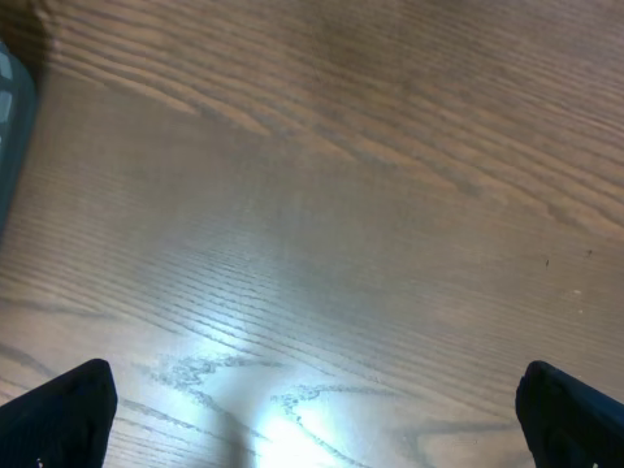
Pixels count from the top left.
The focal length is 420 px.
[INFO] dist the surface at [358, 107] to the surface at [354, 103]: 0.5 centimetres
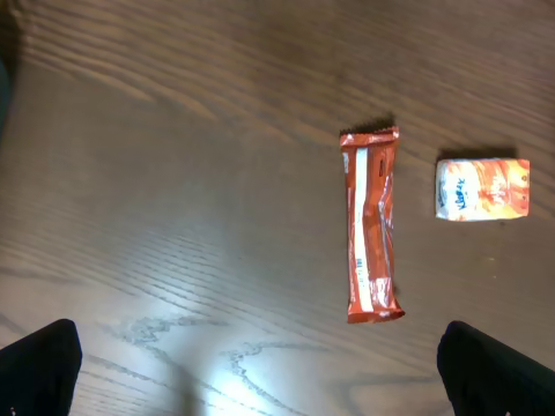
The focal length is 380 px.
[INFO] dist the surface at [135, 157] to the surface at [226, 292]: 15.4 centimetres
